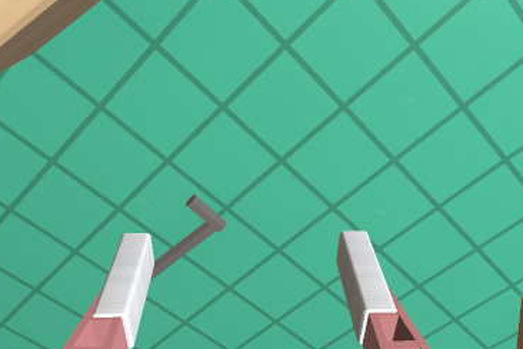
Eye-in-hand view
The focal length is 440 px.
Lining my fingers up with the spot at (x=517, y=100) takes a sideways move of 0.107 meters right.
The remaining forward travel before the fingers are even with the hex key at (x=193, y=238) is 0.036 meters.
Reaching the spot at (x=166, y=282) means the fingers travel 0.039 meters left, 0.056 meters down and 0.041 meters forward.
The camera is separated from the spot at (x=397, y=188) by 0.188 meters.
